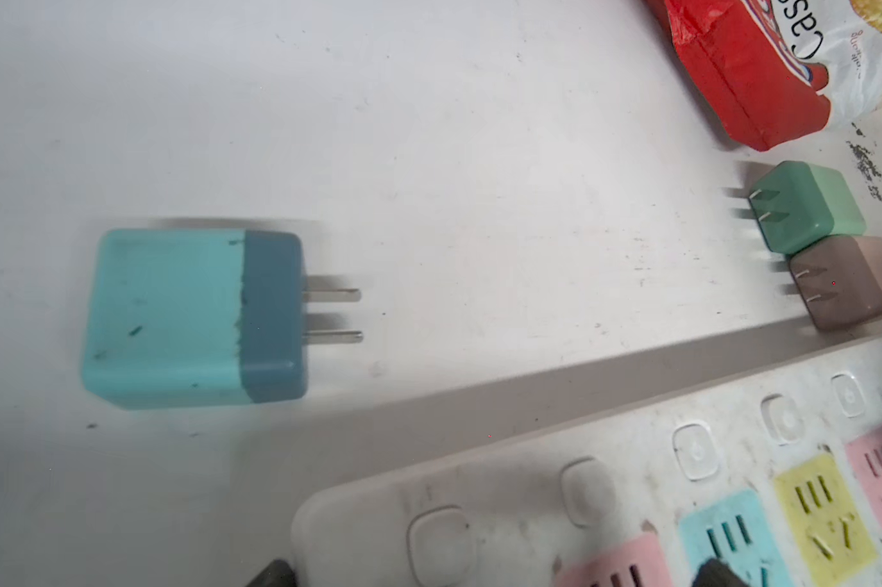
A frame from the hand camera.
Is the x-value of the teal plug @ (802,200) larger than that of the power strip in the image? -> yes
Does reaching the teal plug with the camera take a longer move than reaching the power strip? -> yes
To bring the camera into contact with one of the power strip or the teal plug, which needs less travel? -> the power strip
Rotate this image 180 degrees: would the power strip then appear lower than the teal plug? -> no
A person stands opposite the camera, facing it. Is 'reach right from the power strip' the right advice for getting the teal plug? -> no
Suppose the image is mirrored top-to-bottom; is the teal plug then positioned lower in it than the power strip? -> yes
